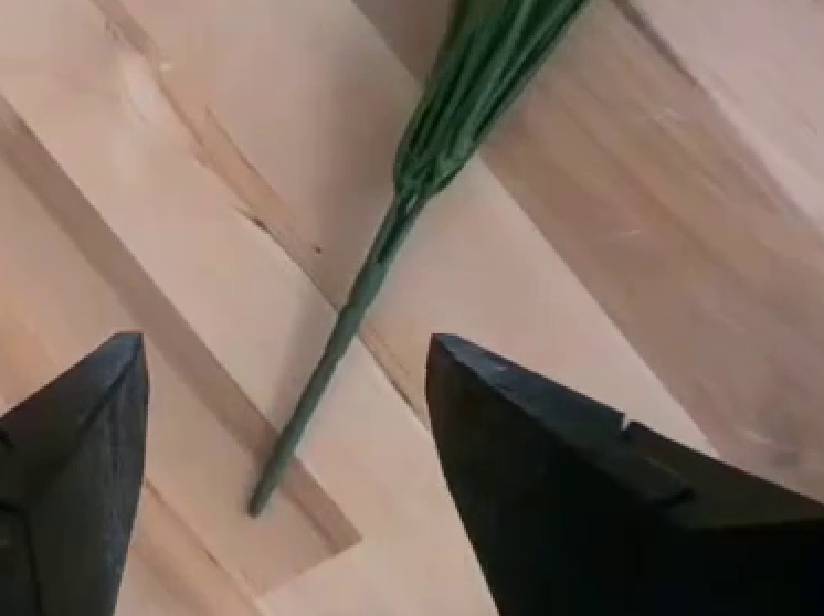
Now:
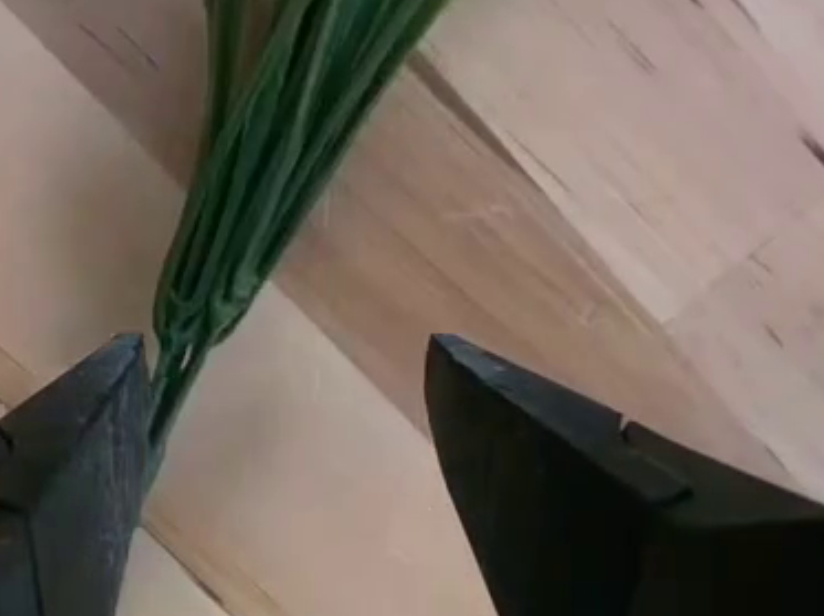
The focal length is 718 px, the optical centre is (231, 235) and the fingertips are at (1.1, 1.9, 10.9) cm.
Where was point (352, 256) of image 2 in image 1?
[545, 142]
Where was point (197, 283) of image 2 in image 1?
[428, 143]
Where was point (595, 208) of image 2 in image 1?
[760, 119]
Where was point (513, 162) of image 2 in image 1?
[690, 76]
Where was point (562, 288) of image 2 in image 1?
[722, 181]
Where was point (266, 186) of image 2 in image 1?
[484, 79]
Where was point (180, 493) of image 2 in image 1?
[391, 310]
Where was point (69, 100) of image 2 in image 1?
[344, 15]
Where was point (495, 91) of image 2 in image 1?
[679, 18]
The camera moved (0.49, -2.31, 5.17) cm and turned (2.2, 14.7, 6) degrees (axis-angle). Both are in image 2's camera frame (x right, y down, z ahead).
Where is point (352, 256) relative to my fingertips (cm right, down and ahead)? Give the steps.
Same point in image 1: (545, 142)
Lens distortion: small
With the camera's turn undone = (545, 142) rotated by (-2.2, -14.7, -6) degrees = (334, 155)
Disparity in y = 155 - 256 = -101 px
Pixels from centre = 155 - 235 = -80 px
Depth = (focal length * move down - pixels from centre * move ahead) / disparity = (718 * (-2.31) - (-80) * 5.17) / (-101) = (-1658.58 - (-413.6)) / (-101) = -1244.98 / (-101) = 12.3 cm
Right of the camera = (x - centre x) * depth / focal length = (352 - 231) * 12.3 / 718 = 2.1 cm
Down from the camera = (y - centre y) * depth / focal length = (256 - 235) * 12.3 / 718 = 0.4 cm
Offset = (right, down, depth) - fingertips = (2.1, 0.4, 12.3) - (1.1, 1.9, 10.9) = (1.0, -1.5, 1.4) cm
Is that point where the fingertips would close? no
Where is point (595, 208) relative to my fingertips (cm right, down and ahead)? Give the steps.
Same point in image 1: (760, 119)
Lens distortion: small
With the camera's turn undone = (760, 119) rotated by (-2.2, -14.7, -6) degrees = (504, 122)
Disparity in x = 504 - 595 = -91 px
Pixels from centre = 504 - 231 = 273 px
Depth = (focal length * move right - pixels from centre * move ahead) / disparity = (718 * 0.49 - 273 * 5.17) / (-91) = (351.82 - 1411.41) / (-91) = -1059.59 / (-91) = 11.6 cm
Right of the camera = (x - centre x) * depth / focal length = (595 - 231) * 11.6 / 718 = 5.9 cm
Down from the camera = (y - centre y) * depth / focal length = (208 - 235) * 11.6 / 718 = -0.4 cm
Offset = (right, down, depth) - fingertips = (5.9, -0.4, 11.6) - (1.1, 1.9, 10.9) = (4.8, -2.3, 0.7) cm
Is that point where the fingertips would close? no
